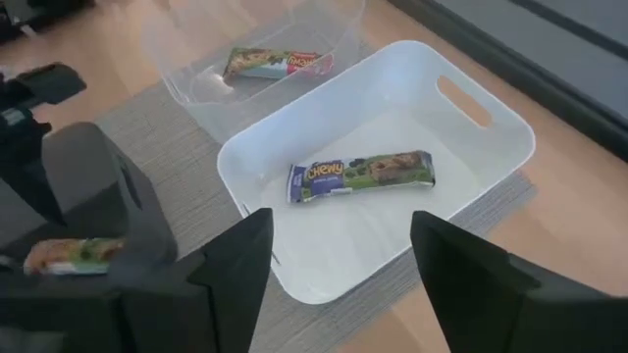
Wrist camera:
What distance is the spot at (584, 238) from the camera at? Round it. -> Approx. 10 in
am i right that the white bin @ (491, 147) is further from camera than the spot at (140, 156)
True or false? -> False
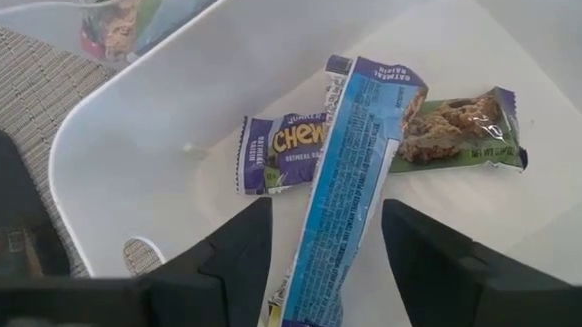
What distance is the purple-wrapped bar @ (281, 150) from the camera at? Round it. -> Approx. 6 in
